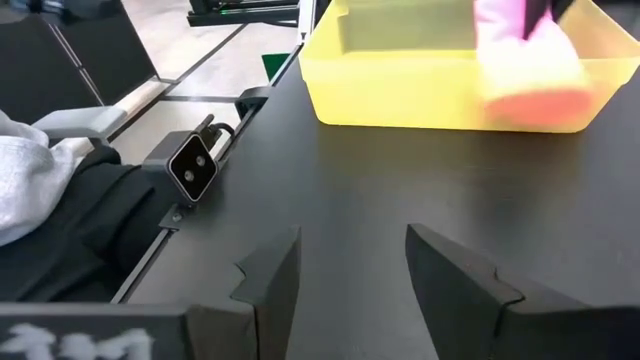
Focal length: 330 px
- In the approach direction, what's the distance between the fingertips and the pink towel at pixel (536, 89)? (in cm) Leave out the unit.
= 15.4
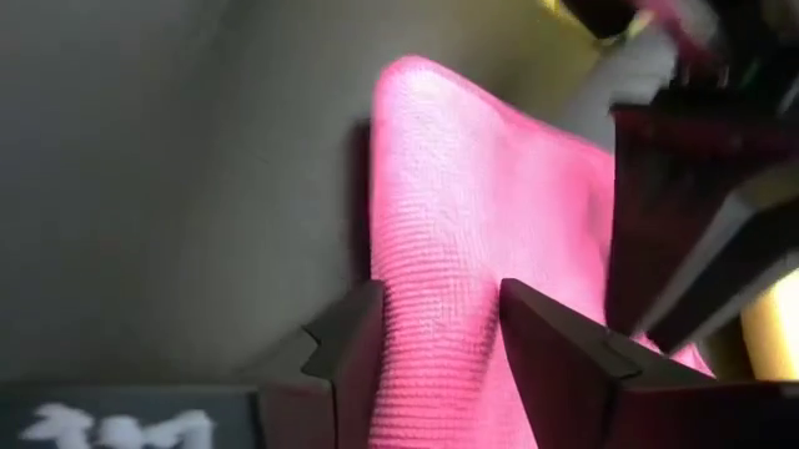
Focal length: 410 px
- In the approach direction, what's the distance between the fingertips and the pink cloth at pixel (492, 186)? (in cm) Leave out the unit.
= 2.5
